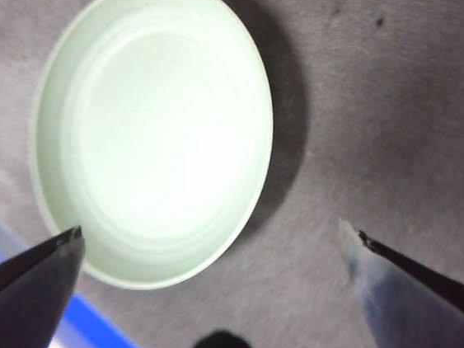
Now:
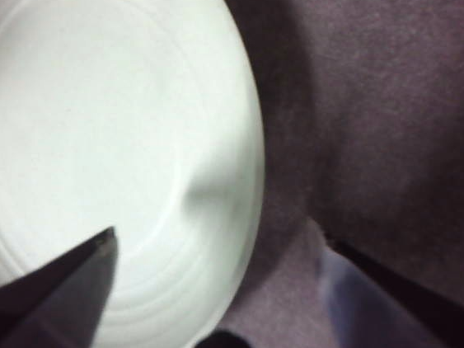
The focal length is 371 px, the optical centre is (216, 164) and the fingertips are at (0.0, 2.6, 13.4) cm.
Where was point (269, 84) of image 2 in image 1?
[277, 84]
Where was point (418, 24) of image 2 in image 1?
[361, 44]
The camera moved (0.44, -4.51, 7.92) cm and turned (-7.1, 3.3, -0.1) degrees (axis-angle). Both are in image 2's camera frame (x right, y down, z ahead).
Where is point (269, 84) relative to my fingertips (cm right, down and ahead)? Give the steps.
In image 1: (277, 84)
Lens distortion: small
With the camera's turn undone = (277, 84) rotated by (7.1, -3.3, 0.1) degrees = (257, 35)
Disparity in y = 35 - 84 = -49 px
Pixels from centre = 35 - 164 = -129 px
Depth = (focal length * move down - pixels from centre * move ahead) / disparity = (371 * (-4.51) - (-129) * 7.92) / (-49) = (-1673.21 - (-1021.68)) / (-49) = -651.53 / (-49) = 13.3 cm
Right of the camera = (x - centre x) * depth / focal length = (269 - 216) * 13.3 / 371 = 1.9 cm
Down from the camera = (y - centre y) * depth / focal length = (84 - 164) * 13.3 / 371 = -2.9 cm
Offset = (right, down, depth) - fingertips = (1.9, -2.9, 13.3) - (0.0, 2.6, 13.4) = (1.9, -5.5, -0.1) cm
Between the fingers? no
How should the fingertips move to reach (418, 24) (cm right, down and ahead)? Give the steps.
In image 1: (361, 44)
Lens distortion: small
With the camera's turn undone = (361, 44) rotated by (7.1, -3.3, 0.1) degrees = (344, -6)
Disparity in x = 344 - 418 = -74 px
Pixels from centre = 344 - 216 = 128 px
Depth = (focal length * move right - pixels from centre * move ahead) / disparity = (371 * 0.44 - 128 * 7.92) / (-74) = (163.24 - 1013.76) / (-74) = -850.52 / (-74) = 11.5 cm
Right of the camera = (x - centre x) * depth / focal length = (418 - 216) * 11.5 / 371 = 6.3 cm
Down from the camera = (y - centre y) * depth / focal length = (24 - 164) * 11.5 / 371 = -4.3 cm
Offset = (right, down, depth) - fingertips = (6.3, -4.3, 11.5) - (0.0, 2.6, 13.4) = (6.3, -6.9, -1.9) cm
Between the fingers? no
